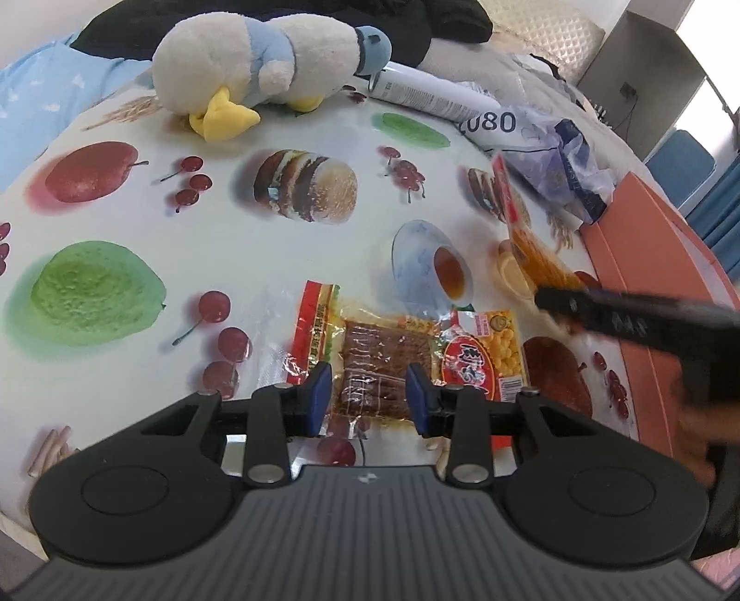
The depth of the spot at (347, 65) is 0.296 m.
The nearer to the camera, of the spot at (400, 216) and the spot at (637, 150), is the spot at (400, 216).
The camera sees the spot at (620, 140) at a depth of 0.877 m.
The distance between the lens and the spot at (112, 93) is 0.257 m.
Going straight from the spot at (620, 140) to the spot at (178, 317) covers 1.314 m.
